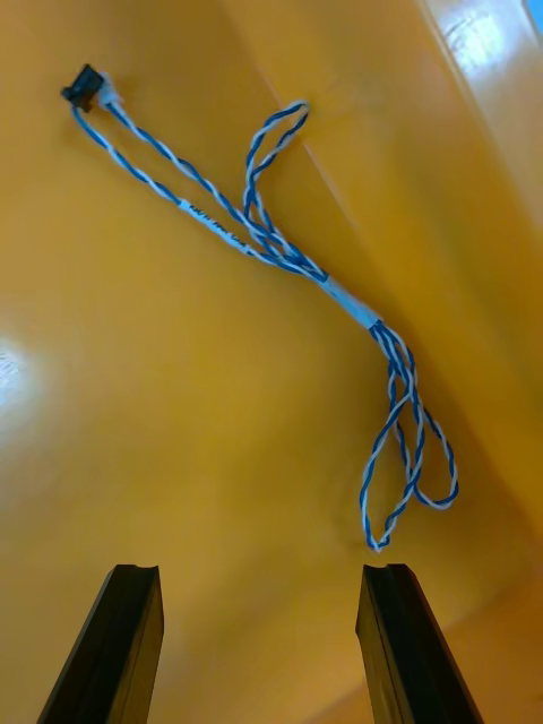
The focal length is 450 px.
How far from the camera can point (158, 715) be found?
152 mm

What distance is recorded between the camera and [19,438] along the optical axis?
135 mm

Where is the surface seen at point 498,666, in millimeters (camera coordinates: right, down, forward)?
(75, 97, 140)

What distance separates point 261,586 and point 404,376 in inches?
3.31

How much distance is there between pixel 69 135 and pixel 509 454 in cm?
16.7

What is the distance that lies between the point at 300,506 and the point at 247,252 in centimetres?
8.2

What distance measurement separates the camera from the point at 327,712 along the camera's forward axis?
0.514 ft

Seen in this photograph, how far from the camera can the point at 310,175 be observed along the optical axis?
0.436 ft

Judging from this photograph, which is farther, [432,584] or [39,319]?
[432,584]

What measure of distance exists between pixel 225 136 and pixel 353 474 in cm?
11.1

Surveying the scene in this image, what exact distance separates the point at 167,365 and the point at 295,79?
0.296 ft

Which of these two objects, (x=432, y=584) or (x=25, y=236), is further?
(x=432, y=584)

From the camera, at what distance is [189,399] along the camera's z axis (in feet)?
0.452

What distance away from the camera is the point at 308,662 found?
0.154 m

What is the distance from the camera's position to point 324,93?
0.407ft

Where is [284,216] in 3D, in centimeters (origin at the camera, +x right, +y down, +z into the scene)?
(0.7, -4.4, 13.4)

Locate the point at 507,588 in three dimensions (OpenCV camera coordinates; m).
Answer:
(0.087, 0.080, 0.156)

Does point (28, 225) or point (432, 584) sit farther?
point (432, 584)

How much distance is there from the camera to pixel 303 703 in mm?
156

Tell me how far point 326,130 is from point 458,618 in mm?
168

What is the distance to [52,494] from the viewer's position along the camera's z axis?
13.8 centimetres
